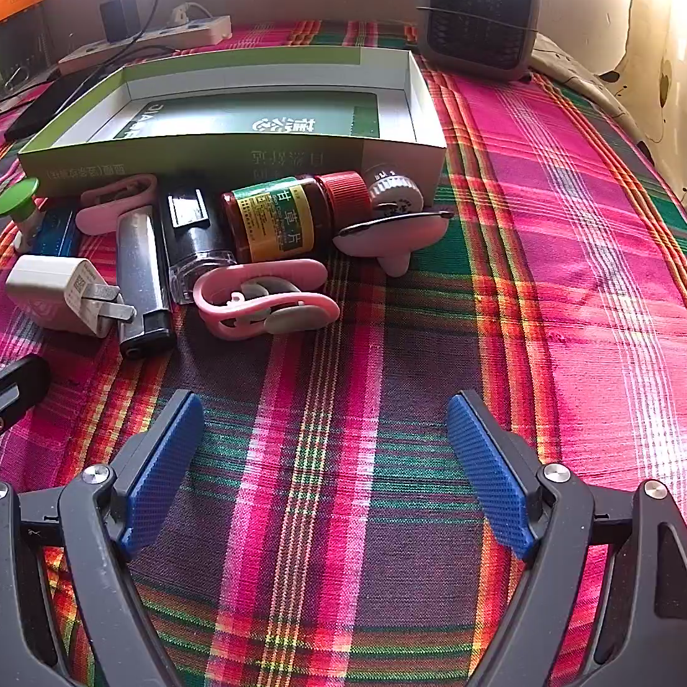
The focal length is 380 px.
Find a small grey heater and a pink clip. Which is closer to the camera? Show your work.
Small grey heater: pixel (478, 2), depth ≈ 25.3 cm
Pink clip: pixel (267, 298), depth ≈ 12.6 cm
Depths: 12.6 < 25.3
Closer: pink clip
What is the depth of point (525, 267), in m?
0.158
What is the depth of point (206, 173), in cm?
17.7
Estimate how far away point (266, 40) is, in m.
0.382
